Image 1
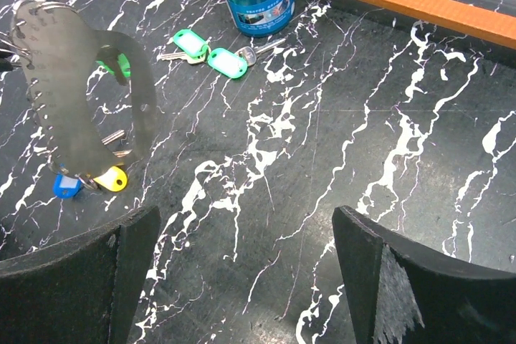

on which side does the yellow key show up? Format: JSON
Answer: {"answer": "left"}
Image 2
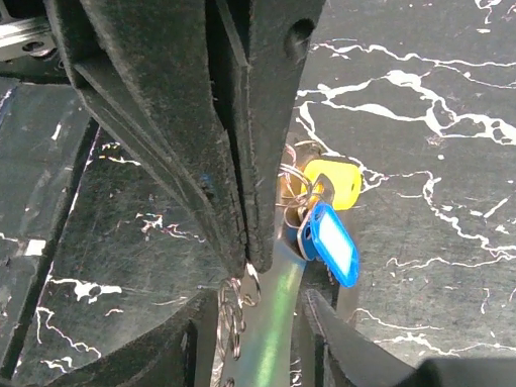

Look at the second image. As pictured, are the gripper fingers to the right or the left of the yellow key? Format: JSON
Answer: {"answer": "left"}
